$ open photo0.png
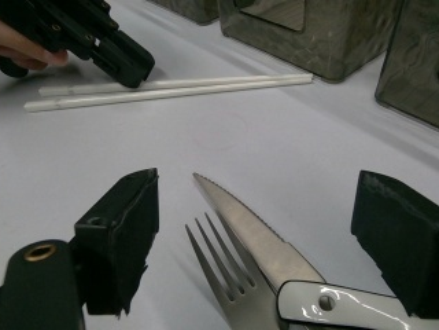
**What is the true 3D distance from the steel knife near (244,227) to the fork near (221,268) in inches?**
Roughly 1.0 in

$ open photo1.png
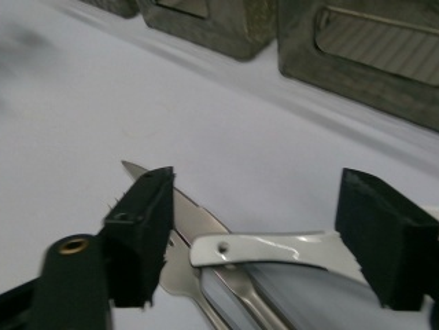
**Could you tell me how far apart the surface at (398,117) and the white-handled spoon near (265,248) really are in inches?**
Roughly 5.1 in

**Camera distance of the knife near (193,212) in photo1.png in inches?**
Roughly 7.0 in

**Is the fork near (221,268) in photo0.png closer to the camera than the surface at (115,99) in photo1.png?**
Yep

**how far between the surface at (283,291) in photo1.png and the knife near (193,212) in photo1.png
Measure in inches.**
Roughly 2.6 in

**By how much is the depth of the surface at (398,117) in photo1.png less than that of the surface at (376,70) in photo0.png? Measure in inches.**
1.6 in

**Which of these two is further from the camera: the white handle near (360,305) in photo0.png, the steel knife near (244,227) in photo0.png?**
The steel knife

